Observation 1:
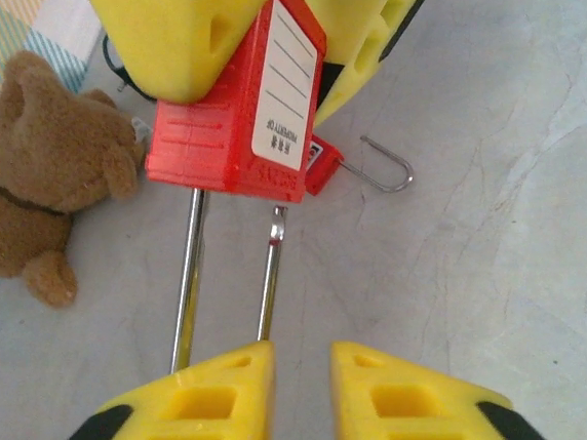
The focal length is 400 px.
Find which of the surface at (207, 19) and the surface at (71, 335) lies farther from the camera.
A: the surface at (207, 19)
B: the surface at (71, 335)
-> B: the surface at (71, 335)
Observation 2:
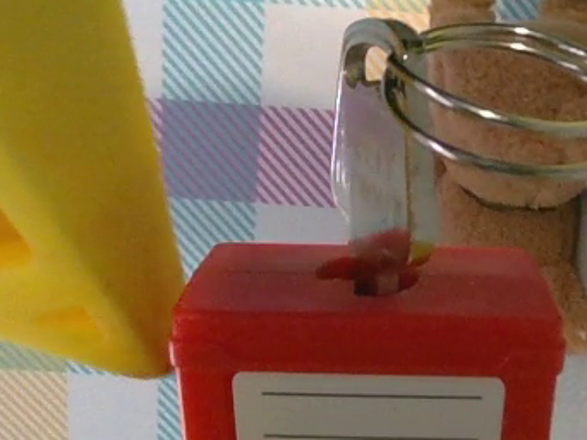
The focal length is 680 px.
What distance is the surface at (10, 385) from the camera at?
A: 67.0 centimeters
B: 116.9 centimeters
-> A: 67.0 centimeters
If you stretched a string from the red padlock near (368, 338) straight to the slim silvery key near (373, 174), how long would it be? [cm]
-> 1.9 centimeters
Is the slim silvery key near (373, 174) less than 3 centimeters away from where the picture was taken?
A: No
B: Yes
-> A: No
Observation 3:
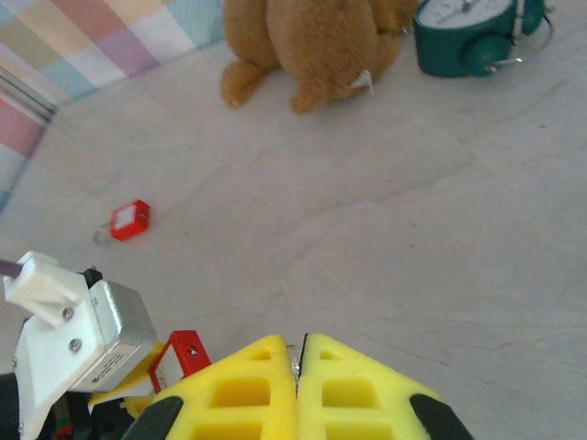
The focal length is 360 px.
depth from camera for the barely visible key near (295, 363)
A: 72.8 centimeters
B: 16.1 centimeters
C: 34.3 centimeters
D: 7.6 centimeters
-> D: 7.6 centimeters
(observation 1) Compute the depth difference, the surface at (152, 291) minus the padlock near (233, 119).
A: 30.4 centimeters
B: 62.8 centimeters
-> A: 30.4 centimeters
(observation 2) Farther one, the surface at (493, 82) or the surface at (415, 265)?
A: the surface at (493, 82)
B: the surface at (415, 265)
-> A: the surface at (493, 82)
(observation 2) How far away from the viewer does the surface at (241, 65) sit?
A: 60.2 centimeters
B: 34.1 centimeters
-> A: 60.2 centimeters
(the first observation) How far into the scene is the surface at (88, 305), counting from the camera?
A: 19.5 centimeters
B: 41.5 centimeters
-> B: 41.5 centimeters
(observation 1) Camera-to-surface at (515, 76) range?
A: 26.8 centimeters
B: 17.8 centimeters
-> A: 26.8 centimeters
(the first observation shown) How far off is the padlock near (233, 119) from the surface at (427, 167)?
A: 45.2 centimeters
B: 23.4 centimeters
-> B: 23.4 centimeters
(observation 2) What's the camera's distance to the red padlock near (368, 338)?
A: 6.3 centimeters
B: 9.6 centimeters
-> A: 6.3 centimeters
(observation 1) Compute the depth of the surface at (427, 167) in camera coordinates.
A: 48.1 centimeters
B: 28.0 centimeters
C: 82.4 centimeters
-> B: 28.0 centimeters
